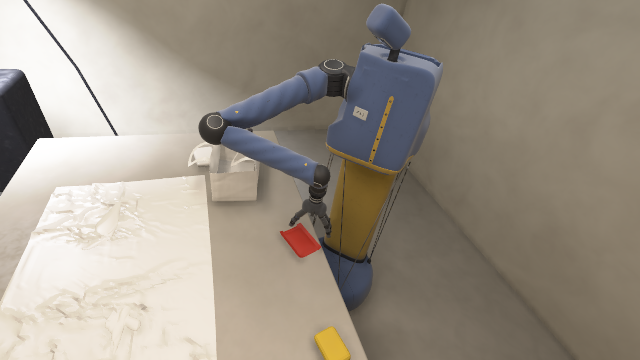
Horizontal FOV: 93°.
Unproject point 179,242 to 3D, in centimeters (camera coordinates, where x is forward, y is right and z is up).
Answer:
(134.8, -62.5, -27.8)

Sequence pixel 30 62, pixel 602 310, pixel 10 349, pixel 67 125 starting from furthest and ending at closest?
pixel 67 125
pixel 30 62
pixel 602 310
pixel 10 349

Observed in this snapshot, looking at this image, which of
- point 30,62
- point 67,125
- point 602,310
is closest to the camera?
point 602,310

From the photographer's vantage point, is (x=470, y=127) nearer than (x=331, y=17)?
Yes

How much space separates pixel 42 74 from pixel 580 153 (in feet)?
13.832

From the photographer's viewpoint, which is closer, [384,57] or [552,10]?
[384,57]

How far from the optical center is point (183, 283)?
1200mm

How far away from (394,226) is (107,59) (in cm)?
302.4

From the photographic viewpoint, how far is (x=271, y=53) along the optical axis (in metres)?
3.183

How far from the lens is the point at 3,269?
3.740ft

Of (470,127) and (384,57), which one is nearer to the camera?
(384,57)

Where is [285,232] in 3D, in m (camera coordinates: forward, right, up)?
(1.476, -0.168, -0.256)

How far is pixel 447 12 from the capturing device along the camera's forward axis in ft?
9.117

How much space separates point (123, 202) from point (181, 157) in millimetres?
445

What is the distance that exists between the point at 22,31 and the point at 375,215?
3152mm

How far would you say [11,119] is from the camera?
211.2 centimetres

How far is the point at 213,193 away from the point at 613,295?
7.782 feet

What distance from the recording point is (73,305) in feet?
3.525

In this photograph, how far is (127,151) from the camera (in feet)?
5.884

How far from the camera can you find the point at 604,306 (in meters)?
1.839

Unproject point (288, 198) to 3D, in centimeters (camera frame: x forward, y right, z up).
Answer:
(167.8, -17.5, -10.3)

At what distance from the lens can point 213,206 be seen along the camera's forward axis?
1.549 meters

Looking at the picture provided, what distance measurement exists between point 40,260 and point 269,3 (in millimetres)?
2695
